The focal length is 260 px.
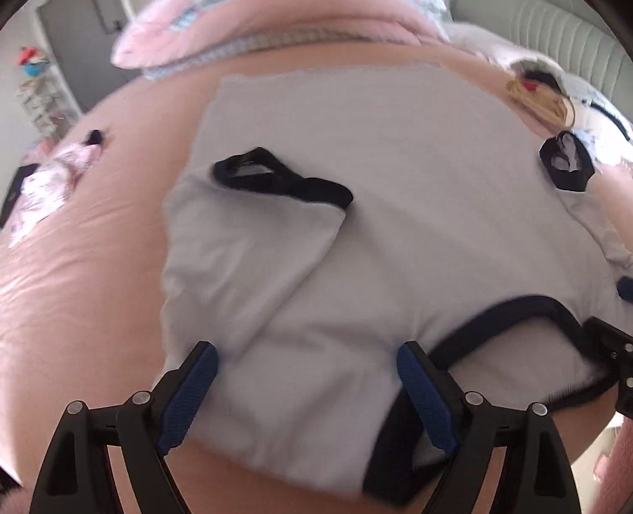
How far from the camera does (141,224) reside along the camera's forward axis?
192mm

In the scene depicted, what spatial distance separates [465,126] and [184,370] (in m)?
0.328

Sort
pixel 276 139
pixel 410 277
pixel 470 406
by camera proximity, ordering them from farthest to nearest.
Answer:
pixel 276 139 → pixel 410 277 → pixel 470 406

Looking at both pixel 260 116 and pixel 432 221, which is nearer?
pixel 432 221

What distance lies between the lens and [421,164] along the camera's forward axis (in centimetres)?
19.3

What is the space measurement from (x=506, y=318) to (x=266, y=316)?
0.415ft

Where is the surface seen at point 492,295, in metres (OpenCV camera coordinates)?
(0.106, 0.021, 0.128)

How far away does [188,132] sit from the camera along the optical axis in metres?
0.276

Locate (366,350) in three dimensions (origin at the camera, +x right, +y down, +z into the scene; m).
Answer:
(0.024, 0.044, 0.116)

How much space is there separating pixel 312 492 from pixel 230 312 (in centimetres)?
10.1

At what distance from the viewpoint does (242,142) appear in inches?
9.31

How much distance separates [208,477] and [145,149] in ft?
1.213

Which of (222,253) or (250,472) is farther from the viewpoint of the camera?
(222,253)

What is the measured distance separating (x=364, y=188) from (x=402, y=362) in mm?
122

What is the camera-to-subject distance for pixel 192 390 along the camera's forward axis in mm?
77

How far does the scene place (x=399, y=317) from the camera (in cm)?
12.2

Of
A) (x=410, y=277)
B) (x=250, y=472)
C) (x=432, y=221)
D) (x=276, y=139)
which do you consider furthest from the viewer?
(x=276, y=139)

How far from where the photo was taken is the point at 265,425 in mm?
98

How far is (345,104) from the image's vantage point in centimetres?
26.5

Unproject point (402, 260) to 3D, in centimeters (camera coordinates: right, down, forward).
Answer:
(4.8, 0.2, 13.9)

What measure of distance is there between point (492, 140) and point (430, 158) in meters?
0.109

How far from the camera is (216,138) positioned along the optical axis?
25.1cm

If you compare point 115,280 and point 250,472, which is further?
point 115,280
